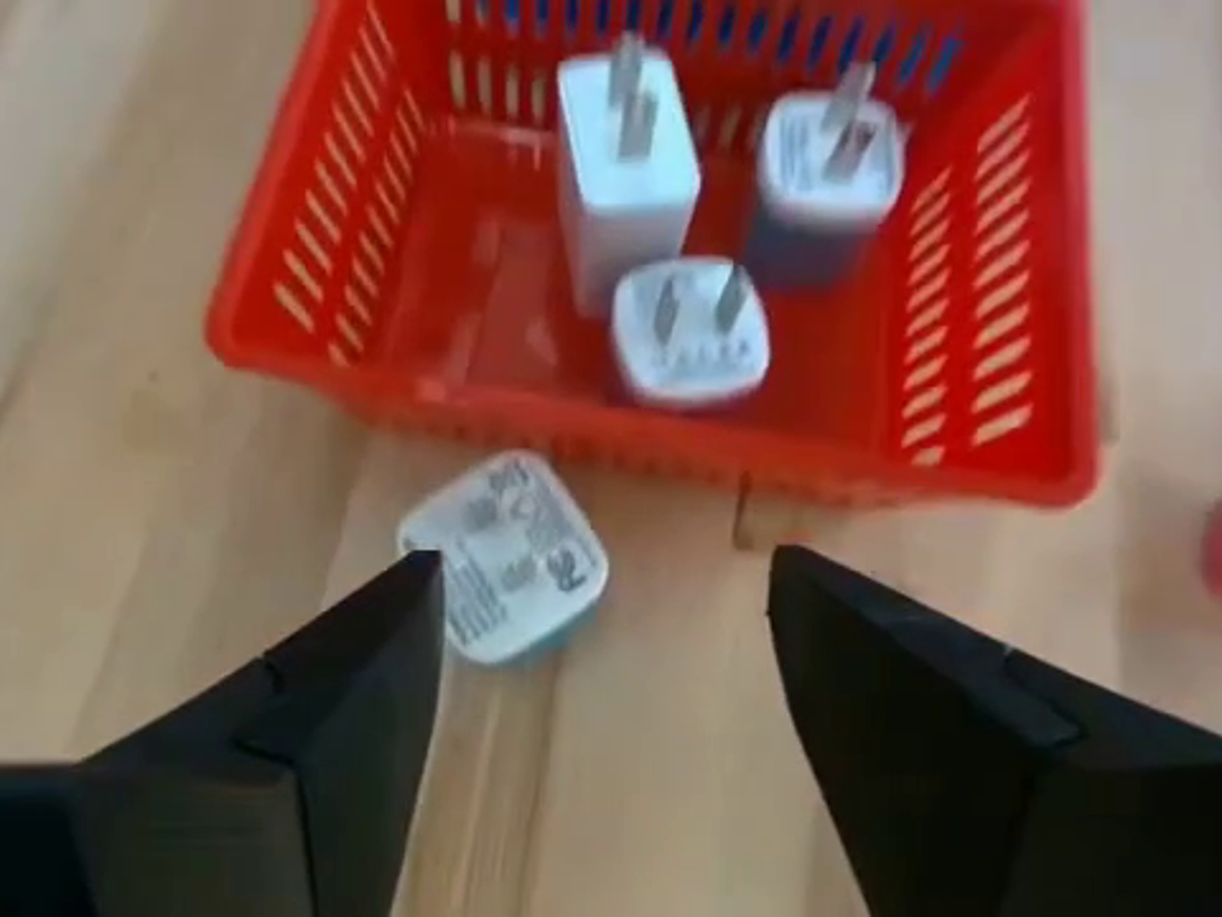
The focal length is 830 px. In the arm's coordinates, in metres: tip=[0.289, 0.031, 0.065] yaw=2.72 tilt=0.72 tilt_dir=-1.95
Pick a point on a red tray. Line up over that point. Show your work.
Red tray: at (497, 281)
Going straight down, the gripper lands at: (607, 658)
Error right in the image ~ -0.025 m
Error up in the image ~ 0.092 m
Image right, in the arm's axes = (cos(yaw), sin(yaw)) = (cos(2.72), sin(2.72)) = (-0.912, 0.409)
Image up, in the arm's axes = (-sin(yaw), cos(yaw)) = (-0.409, -0.912)
Move = error right * image right + error up * image up = -0.025 * (-0.912, 0.409) + 0.092 * (-0.409, -0.912) = (-0.015, -0.094) m
Goal = tip + move = (0.289, 0.031) + (-0.015, -0.094) = (0.274, -0.063) m
Length of the move = sqrt((-0.015)**2 + (-0.094)**2) = 0.095 m
Lined up already (within 0.02 m)? 0.095 >= 0.02, so no
